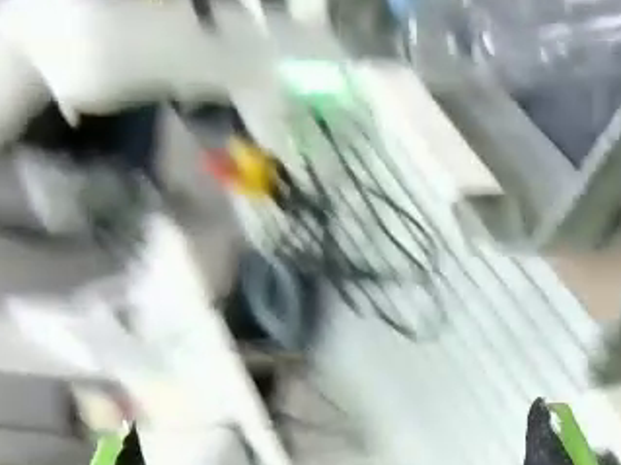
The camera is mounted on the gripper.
Need depth of point (616, 290) from the camera. Use inches. Round it.
=> 17
Tell me the distance between the camera and point (544, 294). Use inches. Round it.
=> 26
What's the distance to point (483, 119) from the camera position? Use inches. Round it.
=> 20
How far back from the lens is point (16, 104)? Use inches. Round it.
=> 29
Work out whether point (28, 8) or point (238, 464) is the more distant one.
=> point (238, 464)
How far does point (28, 8) sit from point (598, 181)? Use inches. Round it.
=> 25
